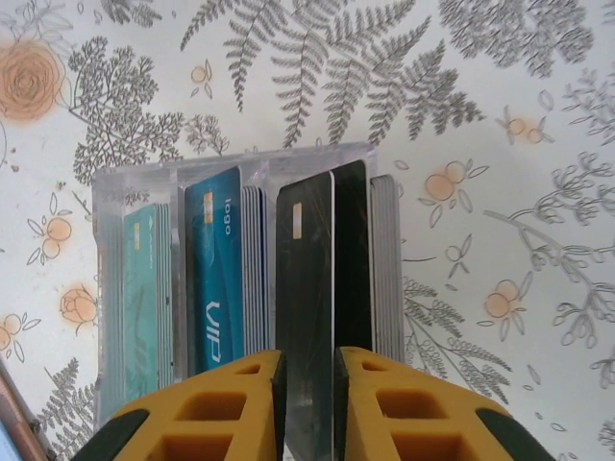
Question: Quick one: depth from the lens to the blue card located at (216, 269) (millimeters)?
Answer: 128 mm.

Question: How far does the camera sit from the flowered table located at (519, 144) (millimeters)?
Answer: 169 mm.

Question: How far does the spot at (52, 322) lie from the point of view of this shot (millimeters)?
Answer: 184 mm.

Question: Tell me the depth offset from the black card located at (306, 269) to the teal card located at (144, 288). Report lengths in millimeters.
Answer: 38 mm.

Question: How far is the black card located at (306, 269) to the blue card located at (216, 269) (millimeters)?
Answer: 40 mm.

